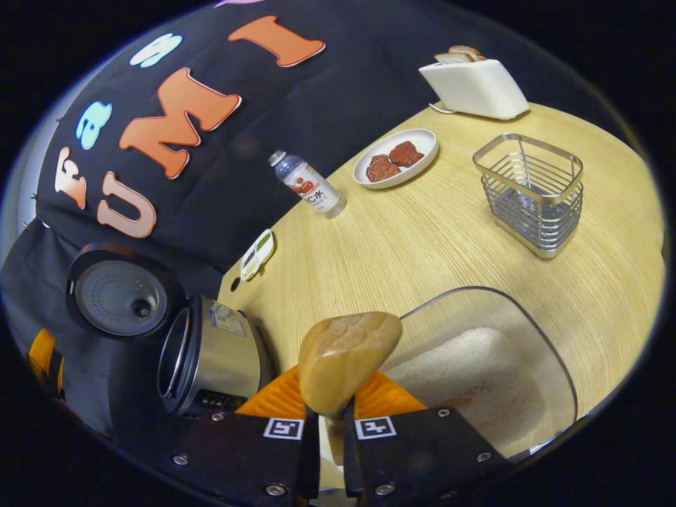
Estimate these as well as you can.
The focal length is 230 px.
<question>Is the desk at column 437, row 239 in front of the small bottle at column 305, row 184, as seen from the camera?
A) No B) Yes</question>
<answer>B) Yes</answer>
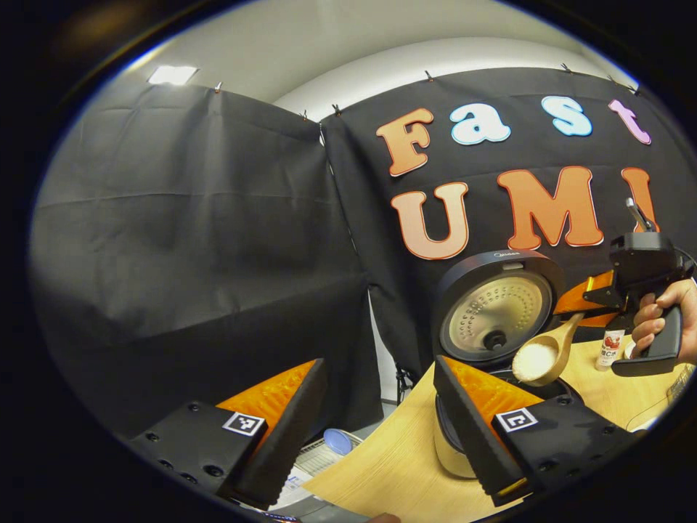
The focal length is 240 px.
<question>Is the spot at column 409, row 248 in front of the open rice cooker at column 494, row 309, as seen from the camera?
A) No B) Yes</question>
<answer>A) No</answer>
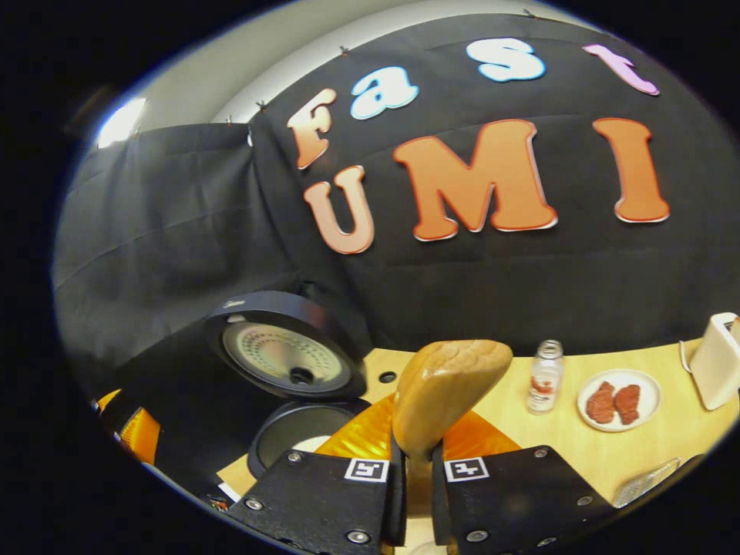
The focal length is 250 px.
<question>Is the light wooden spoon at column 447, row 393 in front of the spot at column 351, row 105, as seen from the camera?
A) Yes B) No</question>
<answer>A) Yes</answer>
